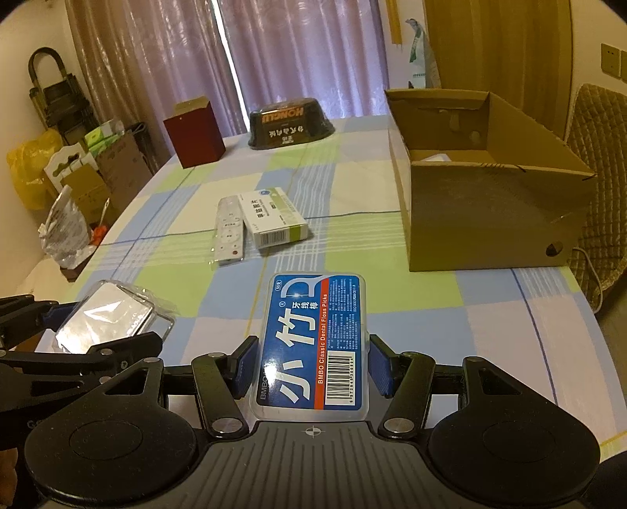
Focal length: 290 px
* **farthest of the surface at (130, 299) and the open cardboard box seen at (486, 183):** open cardboard box seen at (486, 183)
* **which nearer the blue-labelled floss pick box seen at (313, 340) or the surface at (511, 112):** blue-labelled floss pick box seen at (313, 340)
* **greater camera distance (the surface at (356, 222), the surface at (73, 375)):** surface at (356, 222)
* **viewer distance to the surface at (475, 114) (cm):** 43.0
